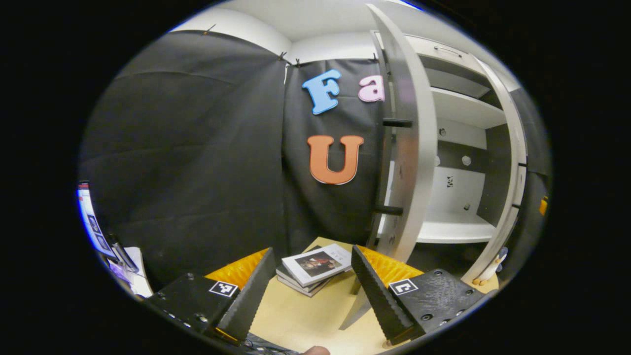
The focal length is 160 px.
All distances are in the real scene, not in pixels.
(1) how far the point at (341, 280) from the point at (388, 285)
Solution: about 57.3 cm
(2) For the point at (237, 200) and the point at (388, 285), whose distance to the camera is larger?
Solution: the point at (237, 200)
(3) If you measured from the camera, would the point at (322, 94) or the point at (341, 280) be closer?
Solution: the point at (341, 280)
